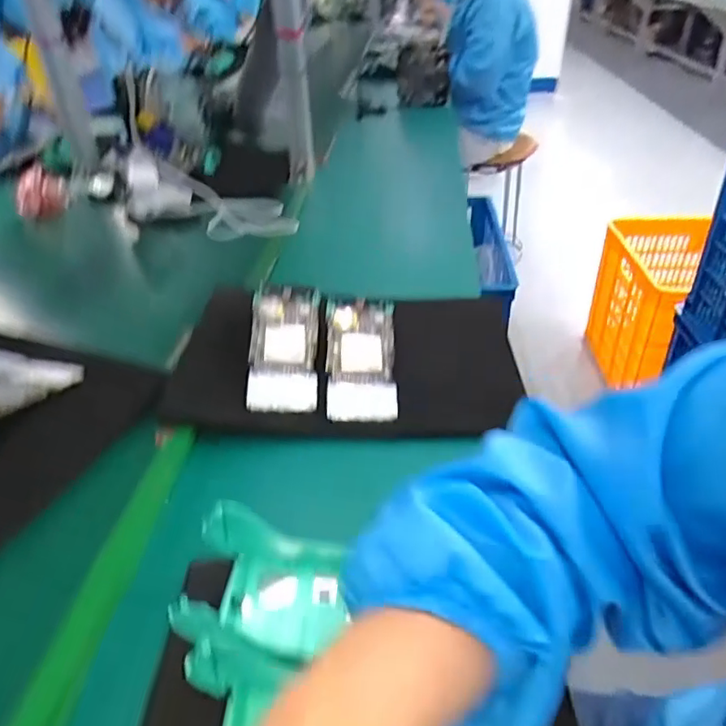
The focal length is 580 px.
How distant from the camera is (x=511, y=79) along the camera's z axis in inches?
75.30

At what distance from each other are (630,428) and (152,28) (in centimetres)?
192.8

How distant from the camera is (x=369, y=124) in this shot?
5.489 feet

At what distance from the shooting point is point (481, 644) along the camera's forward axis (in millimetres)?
238

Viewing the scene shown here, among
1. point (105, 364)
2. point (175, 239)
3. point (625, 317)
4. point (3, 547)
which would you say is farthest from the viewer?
point (625, 317)

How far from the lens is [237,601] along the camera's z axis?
38.3 centimetres

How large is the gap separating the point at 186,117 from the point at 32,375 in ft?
3.114

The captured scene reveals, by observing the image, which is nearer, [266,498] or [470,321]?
[266,498]

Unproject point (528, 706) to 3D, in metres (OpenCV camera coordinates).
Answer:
(0.072, 0.150, 0.253)

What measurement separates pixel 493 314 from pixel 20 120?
1.249 metres

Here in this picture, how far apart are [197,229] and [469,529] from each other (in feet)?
2.544

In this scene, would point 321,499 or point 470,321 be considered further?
point 470,321

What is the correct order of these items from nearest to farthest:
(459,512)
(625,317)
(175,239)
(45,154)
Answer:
(459,512)
(175,239)
(45,154)
(625,317)

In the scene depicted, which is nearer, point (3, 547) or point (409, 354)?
point (3, 547)

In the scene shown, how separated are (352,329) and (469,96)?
1581 mm

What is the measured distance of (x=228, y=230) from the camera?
0.904 m

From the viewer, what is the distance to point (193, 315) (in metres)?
1.087

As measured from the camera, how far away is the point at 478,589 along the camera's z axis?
9.33 inches

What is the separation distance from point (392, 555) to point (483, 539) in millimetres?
43

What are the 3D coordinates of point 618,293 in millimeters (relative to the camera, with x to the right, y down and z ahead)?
(782, -213, 1772)

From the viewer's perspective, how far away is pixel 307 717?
20.3 centimetres

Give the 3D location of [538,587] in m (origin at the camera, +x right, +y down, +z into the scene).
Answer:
(0.077, 0.099, 0.256)

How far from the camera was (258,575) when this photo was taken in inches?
15.69
